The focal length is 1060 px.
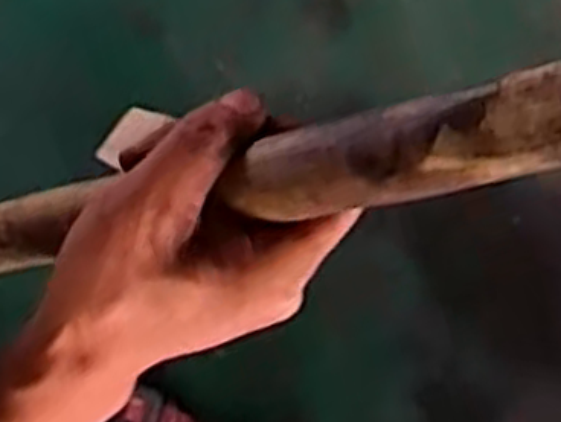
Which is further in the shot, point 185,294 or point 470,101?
point 185,294

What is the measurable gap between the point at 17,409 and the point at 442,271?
101.2cm

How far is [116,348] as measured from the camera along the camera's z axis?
1.276 feet

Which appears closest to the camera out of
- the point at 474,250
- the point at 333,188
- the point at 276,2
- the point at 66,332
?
the point at 333,188

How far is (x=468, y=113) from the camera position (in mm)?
321

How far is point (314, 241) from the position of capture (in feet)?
1.256

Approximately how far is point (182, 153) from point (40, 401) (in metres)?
0.107

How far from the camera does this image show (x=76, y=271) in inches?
14.95

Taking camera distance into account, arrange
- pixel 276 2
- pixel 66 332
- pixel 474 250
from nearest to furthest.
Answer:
pixel 66 332 → pixel 474 250 → pixel 276 2

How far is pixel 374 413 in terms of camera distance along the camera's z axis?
4.163ft

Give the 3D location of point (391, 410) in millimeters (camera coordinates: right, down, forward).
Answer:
(131, 235, 1276)

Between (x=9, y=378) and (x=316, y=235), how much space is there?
4.96 inches

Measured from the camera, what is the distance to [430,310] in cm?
133.7

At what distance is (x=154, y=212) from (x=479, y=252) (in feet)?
3.345

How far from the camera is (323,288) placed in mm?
1428

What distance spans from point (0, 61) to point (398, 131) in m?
1.159

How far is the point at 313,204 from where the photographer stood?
363 mm

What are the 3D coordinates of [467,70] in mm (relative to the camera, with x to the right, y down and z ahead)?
(268, -202, 1520)

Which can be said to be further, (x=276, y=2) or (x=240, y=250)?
(x=276, y=2)

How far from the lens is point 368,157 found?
0.342 m

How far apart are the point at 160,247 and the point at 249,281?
34mm

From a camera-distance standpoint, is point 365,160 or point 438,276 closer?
point 365,160

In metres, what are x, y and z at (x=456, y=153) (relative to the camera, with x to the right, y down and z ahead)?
(0.053, -0.018, 0.321)
